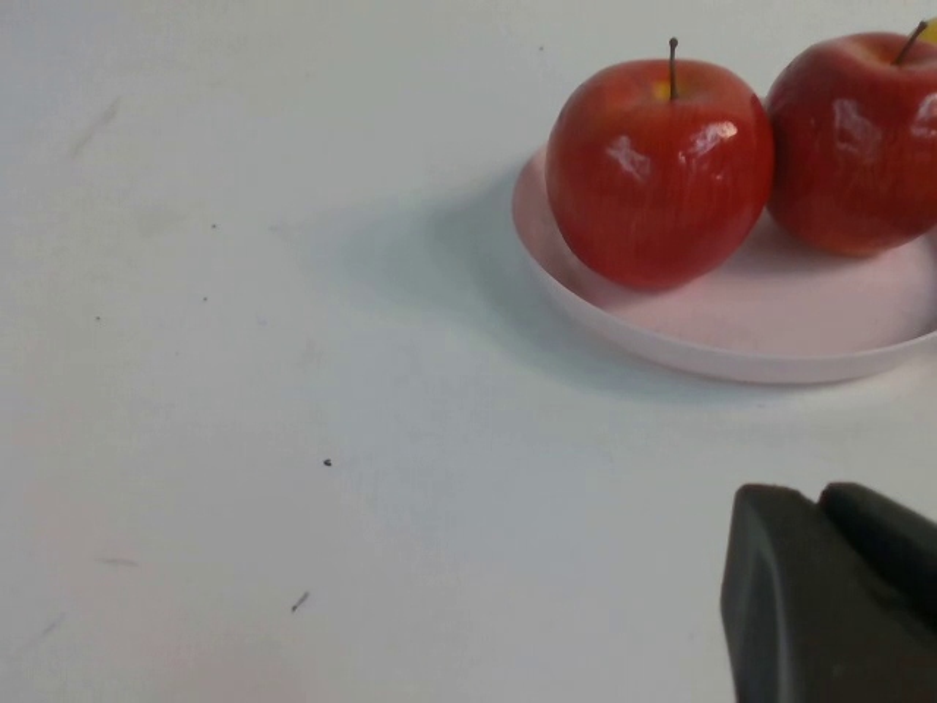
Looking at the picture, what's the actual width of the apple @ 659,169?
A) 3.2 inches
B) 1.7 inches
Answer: A
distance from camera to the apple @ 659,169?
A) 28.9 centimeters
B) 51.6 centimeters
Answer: A
